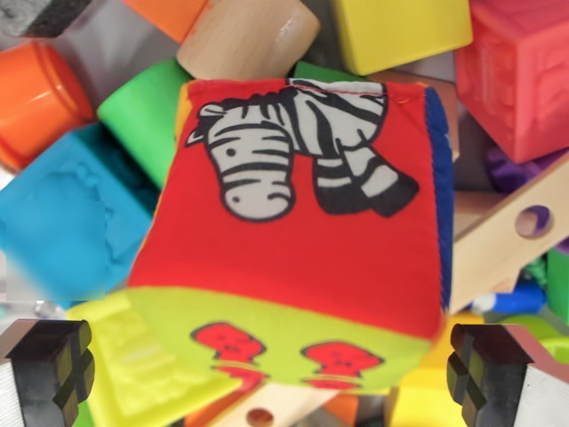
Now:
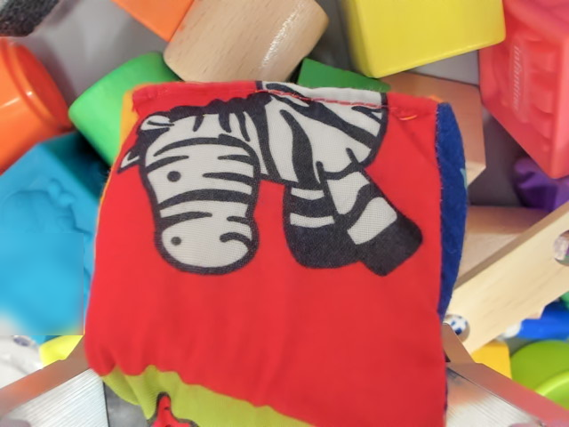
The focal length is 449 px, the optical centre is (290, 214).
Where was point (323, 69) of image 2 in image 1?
[315, 69]
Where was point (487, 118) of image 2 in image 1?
[462, 112]
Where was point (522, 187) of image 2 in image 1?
[494, 173]
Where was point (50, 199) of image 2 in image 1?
[77, 180]
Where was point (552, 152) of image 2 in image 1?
[514, 140]
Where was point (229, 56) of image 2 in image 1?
[234, 56]
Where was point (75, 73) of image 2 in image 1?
[95, 72]
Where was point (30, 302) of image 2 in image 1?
[58, 273]
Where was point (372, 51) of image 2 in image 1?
[358, 52]
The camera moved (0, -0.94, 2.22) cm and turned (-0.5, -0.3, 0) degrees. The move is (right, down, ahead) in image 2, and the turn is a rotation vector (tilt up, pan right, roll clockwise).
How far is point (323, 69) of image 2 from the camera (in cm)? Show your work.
Same point in image 1: (315, 69)
Lens distortion: small
With the camera's turn undone = (315, 69) rotated by (0.5, 0.3, 0) degrees = (317, 65)
Parallax in x = 317 - 323 = -6 px, too small to triangulate
Estimated depth ≈ 15.5 cm
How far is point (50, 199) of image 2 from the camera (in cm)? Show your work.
Same point in image 1: (77, 180)
Lens distortion: small
With the camera's turn undone = (77, 180) rotated by (0.5, 0.3, 0) degrees = (80, 176)
Parallax in x = 80 - 50 = 30 px
Pixels from centre = 80 - 290 = -210 px
Depth = (focal length * move right - pixels from centre * move ahead) / parallax = (449 * 0 - (-210) * 2.22) / 30 = (0 - (-466.2)) / 30 = 466.2 / 30 = 15.5 cm
